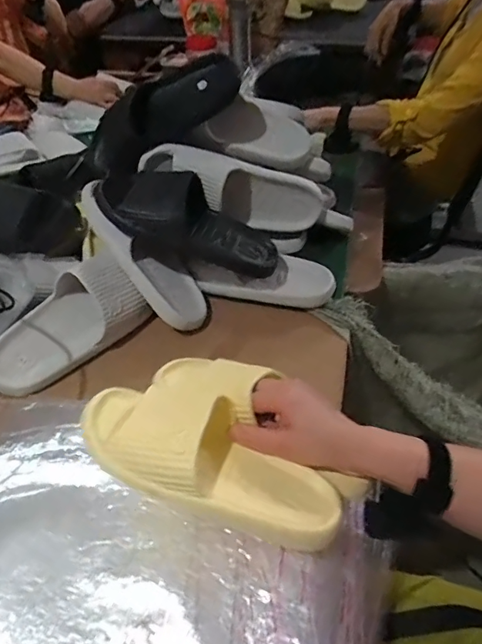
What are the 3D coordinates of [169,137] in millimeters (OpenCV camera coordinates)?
(-117, -303, 759)

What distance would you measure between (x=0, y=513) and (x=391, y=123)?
0.998 m

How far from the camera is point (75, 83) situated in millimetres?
1364

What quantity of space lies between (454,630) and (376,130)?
3.066ft

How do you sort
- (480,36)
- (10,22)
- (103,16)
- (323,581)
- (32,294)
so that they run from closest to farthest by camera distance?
(323,581)
(32,294)
(480,36)
(10,22)
(103,16)

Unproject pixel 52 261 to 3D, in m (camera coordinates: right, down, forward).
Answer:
(-0.306, -0.098, 0.746)

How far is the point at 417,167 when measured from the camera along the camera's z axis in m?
1.310

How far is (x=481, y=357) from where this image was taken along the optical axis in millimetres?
1038

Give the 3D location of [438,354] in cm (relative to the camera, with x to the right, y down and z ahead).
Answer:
(44.3, 7.4, 103.7)

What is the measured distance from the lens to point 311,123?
3.564 ft

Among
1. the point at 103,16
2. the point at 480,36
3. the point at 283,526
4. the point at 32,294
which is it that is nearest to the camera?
the point at 283,526

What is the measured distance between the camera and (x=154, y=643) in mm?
413

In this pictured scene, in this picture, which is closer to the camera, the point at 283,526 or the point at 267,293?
the point at 283,526

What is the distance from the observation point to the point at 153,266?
0.713 metres

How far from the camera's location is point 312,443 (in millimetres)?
441

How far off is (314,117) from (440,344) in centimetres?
57.7

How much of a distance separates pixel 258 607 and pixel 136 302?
1.377 feet

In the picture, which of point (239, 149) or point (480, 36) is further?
point (480, 36)

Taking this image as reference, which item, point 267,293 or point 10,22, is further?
point 10,22

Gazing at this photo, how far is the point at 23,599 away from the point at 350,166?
125.2 cm

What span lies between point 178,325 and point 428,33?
5.819 feet

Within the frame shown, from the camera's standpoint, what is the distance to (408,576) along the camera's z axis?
60.6cm

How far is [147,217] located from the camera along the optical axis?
2.155 ft
